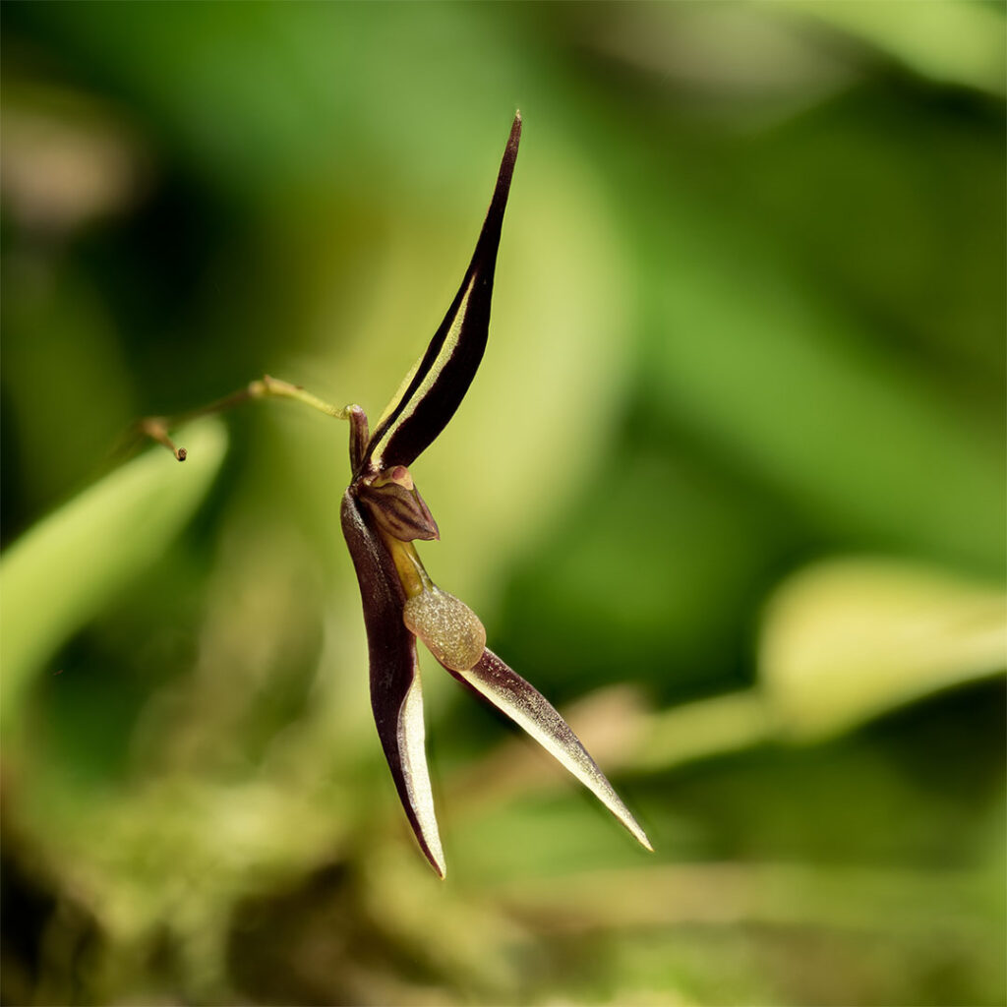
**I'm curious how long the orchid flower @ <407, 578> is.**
1.8 cm

